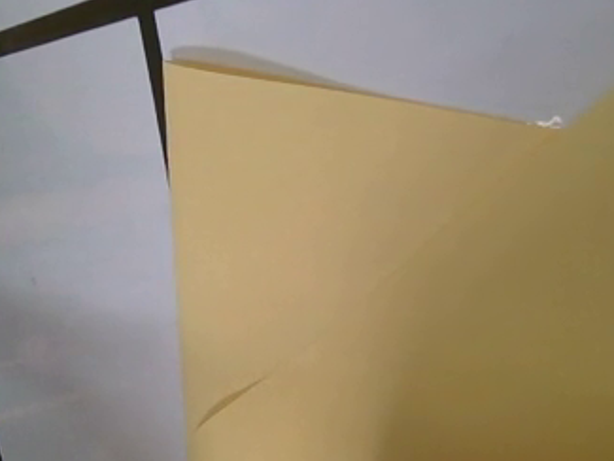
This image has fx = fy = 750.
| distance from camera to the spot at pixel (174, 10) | 9.8 centimetres |
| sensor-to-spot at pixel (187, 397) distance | 11.8 centimetres |
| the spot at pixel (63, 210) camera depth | 13.3 centimetres |
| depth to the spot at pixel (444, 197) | 7.4 centimetres |
